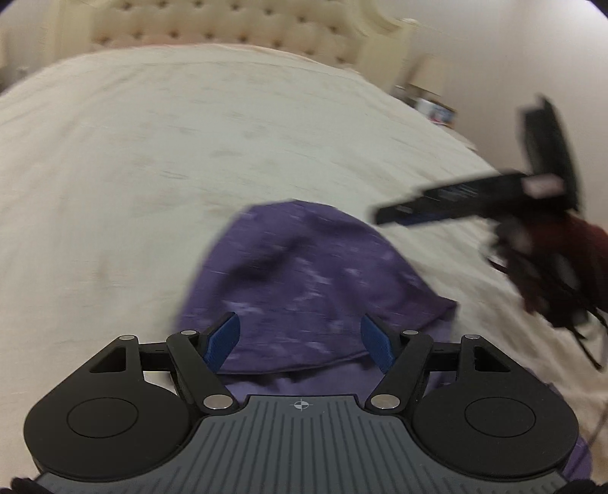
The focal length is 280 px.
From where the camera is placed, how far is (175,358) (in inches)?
3.16

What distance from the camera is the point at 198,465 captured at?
1.63 inches

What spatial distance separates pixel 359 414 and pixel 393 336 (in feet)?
0.17

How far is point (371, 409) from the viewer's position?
6.1 cm

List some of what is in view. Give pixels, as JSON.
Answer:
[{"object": "bed", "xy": [151, 160]}]

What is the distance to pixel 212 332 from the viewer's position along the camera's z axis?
0.11 meters

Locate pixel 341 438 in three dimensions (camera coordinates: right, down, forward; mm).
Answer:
(7, 38, 51)

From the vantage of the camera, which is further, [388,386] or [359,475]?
[388,386]

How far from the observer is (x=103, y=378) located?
0.06 m

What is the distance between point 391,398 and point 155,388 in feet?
0.20

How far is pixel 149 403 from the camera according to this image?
0.185 feet

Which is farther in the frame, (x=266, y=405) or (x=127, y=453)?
(x=266, y=405)

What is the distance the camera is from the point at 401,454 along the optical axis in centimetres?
4.5

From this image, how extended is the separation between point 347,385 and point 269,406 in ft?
0.47

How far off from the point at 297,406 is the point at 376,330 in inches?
2.45

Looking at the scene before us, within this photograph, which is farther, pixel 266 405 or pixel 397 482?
pixel 266 405

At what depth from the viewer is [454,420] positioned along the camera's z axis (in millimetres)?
51

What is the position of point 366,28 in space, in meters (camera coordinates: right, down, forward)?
(0.280, -1.080, 0.984)
